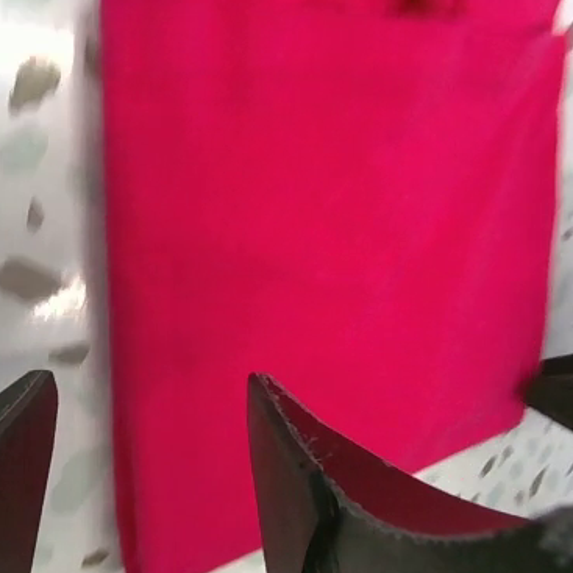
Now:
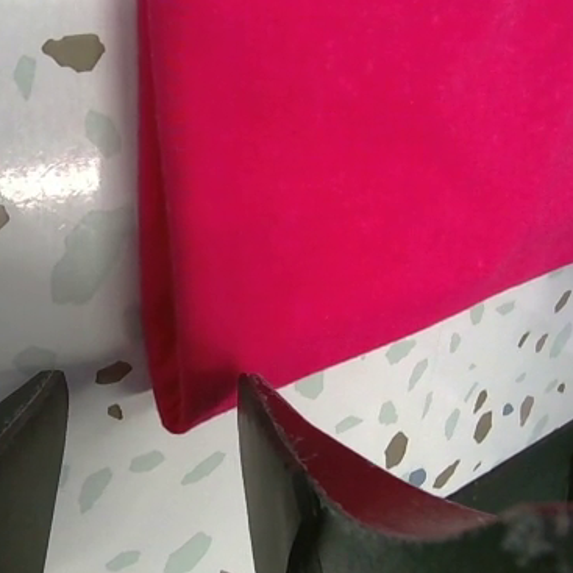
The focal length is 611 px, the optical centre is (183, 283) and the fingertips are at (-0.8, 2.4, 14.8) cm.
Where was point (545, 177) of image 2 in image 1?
[435, 394]
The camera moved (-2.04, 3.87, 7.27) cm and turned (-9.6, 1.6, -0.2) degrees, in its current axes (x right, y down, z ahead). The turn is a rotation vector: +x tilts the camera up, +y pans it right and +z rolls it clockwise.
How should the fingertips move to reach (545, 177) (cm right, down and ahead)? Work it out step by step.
In image 1: (435, 394)
Lens distortion: small
Corrected for the turn = (435, 394) rotated by (9.6, -1.6, 0.2) degrees = (411, 291)
Disparity in x = 411 − 545 = -134 px
Pixels from centre = 411 − 183 = 228 px
Depth = (focal length × move right − pixels from centre × move ahead) ÷ disparity = (611 × (-2.04) − 228 × 7.27) ÷ (-134) = (-1246.44 − 1657.56) ÷ (-134) = -2904 ÷ (-134) = 21.7 cm
Right of the camera = (x − centre x) × depth ÷ focal length = (545 − 183) × 21.7 ÷ 611 = 12.9 cm
Down from the camera = (y − centre y) × depth ÷ focal length = (177 − 283) × 21.7 ÷ 611 = -3.8 cm
From the fingertips = (right, down, depth) − fingertips = (12.9, -3.8, 21.7) − (-0.8, 2.4, 14.8) = (13.7, -6.2, 6.9) cm
Between the fingers? no
